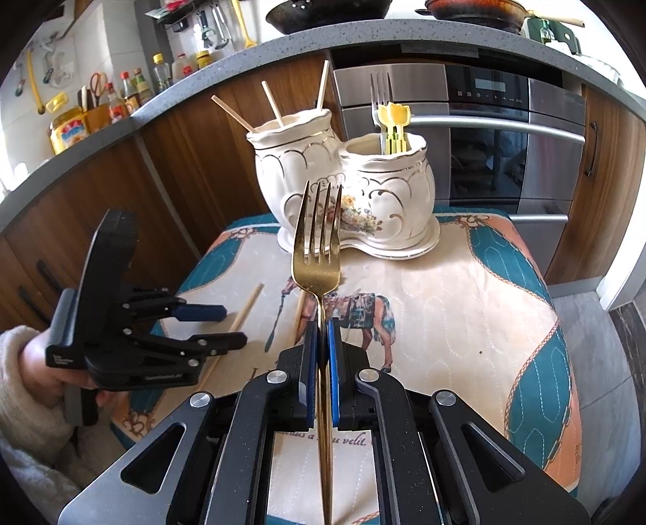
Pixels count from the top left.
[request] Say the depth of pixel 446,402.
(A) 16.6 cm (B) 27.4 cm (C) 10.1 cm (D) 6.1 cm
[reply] D
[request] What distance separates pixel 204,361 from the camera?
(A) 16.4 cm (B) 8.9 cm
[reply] A
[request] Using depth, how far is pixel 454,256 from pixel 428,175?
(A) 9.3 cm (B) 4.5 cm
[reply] A
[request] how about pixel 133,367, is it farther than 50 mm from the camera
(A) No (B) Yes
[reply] B
